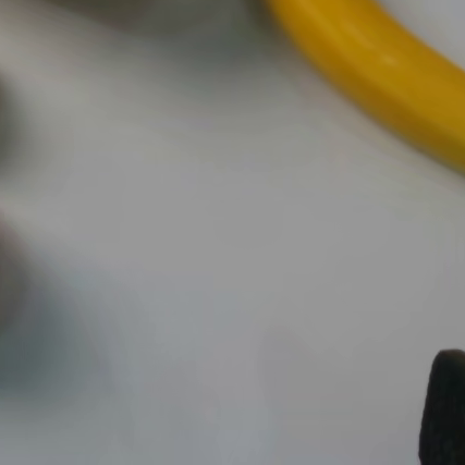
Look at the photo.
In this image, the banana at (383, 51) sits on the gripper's right.
